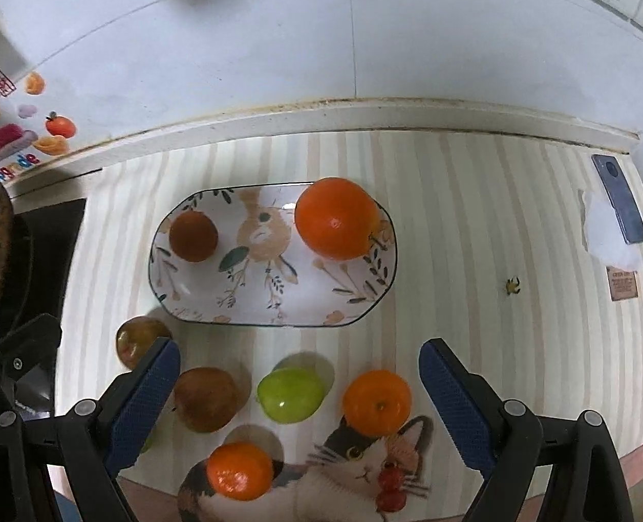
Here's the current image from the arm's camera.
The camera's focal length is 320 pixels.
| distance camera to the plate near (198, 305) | 13 inches |
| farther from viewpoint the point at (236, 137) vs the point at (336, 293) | the point at (236, 137) |
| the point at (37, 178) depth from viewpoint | 17 inches |
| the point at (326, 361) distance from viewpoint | 12 inches |
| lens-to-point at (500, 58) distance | 11 inches |
